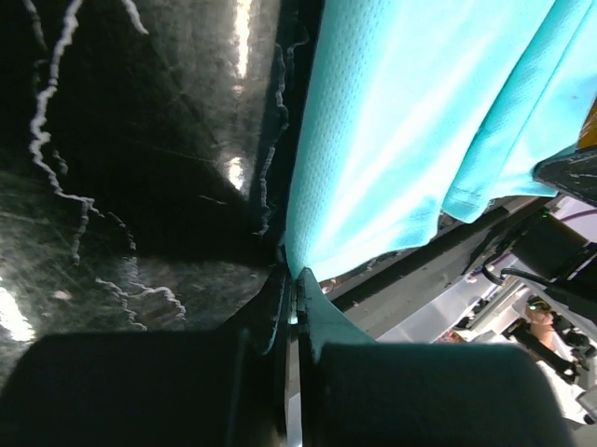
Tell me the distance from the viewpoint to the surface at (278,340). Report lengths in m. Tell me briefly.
I'd estimate 0.076 meters.
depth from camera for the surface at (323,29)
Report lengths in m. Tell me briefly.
Somewhere near 0.086 meters.
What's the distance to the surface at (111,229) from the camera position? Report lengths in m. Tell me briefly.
It's roughly 0.089 meters from the lens.
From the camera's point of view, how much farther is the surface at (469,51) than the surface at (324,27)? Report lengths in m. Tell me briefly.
Roughly 0.040 meters farther from the camera.
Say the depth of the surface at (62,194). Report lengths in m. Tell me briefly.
The depth is 0.075 meters.
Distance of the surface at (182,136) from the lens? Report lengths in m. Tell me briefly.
I'd estimate 0.083 meters.
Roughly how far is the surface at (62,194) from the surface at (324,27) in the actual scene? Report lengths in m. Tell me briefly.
It comes to 0.069 meters.
